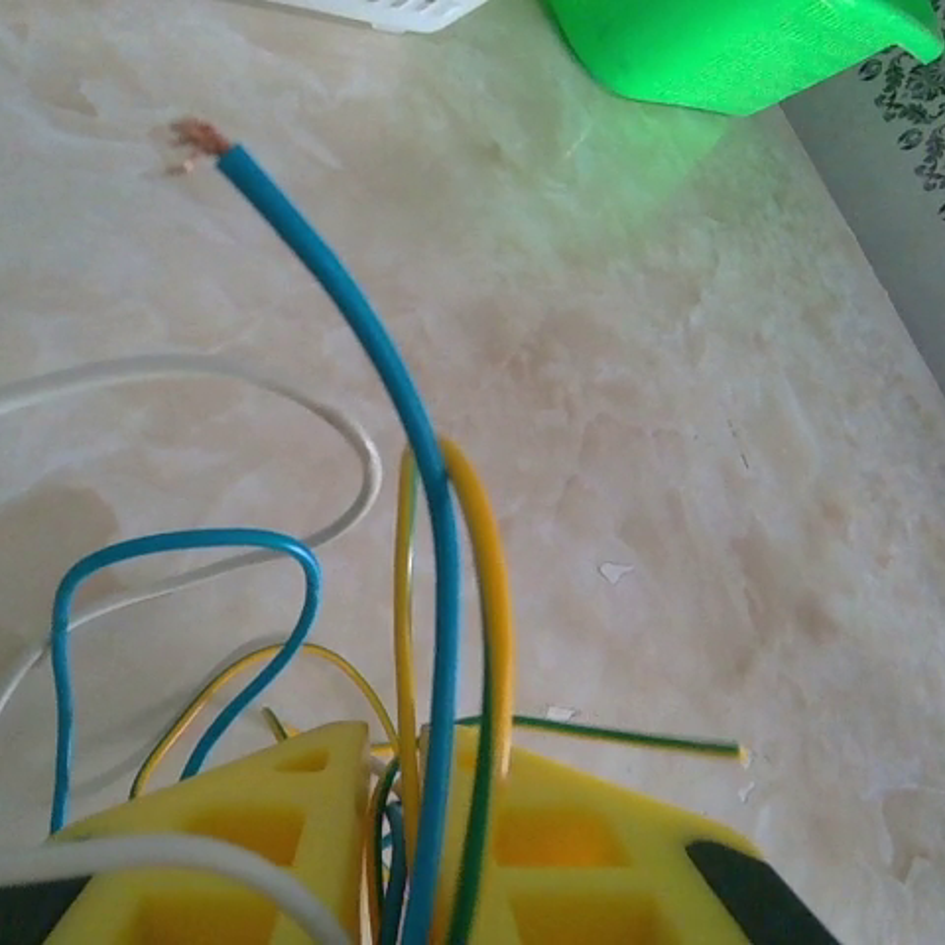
forward gap from the gripper tips along the tool axis to the bright green basket at (731, 58): 31 cm
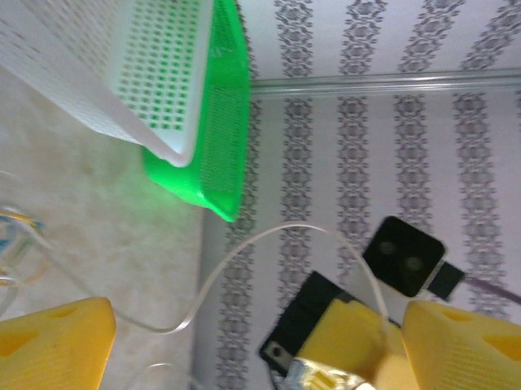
forward gap from the gripper tips along the tool axis to the bright green basket at (194, 187): 31 cm
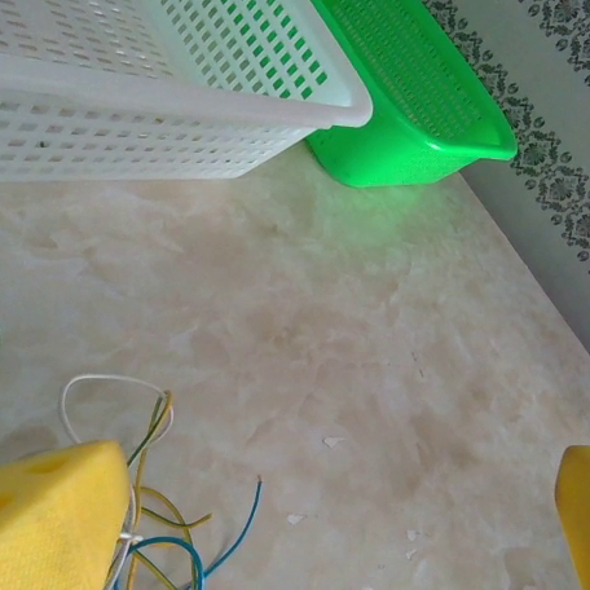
forward gap from the gripper tips along the tool axis to the white basket at (75, 73): 12 cm
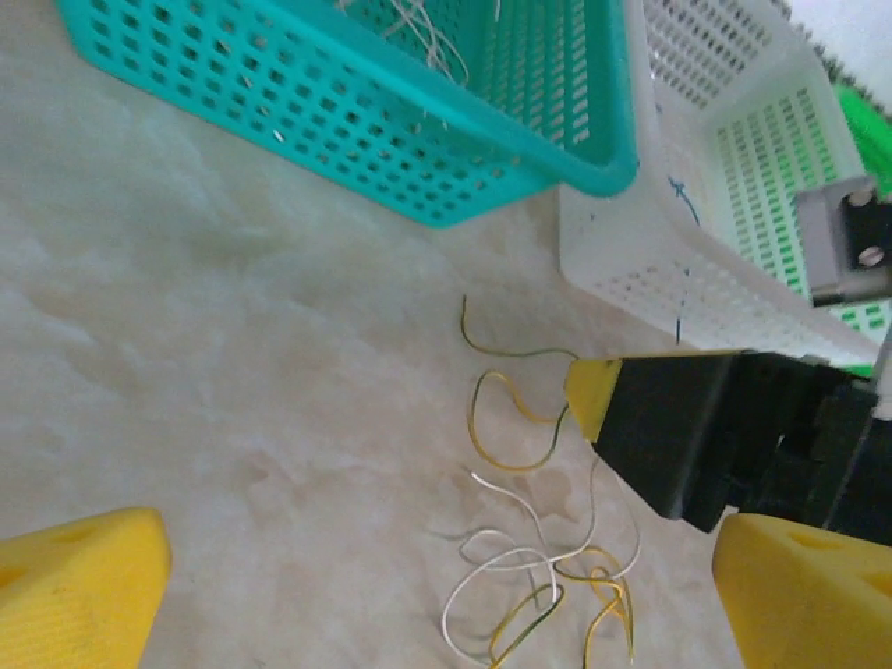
forward gap from the gripper tips along the tool axis to the teal basket at (298, 75): 16 cm
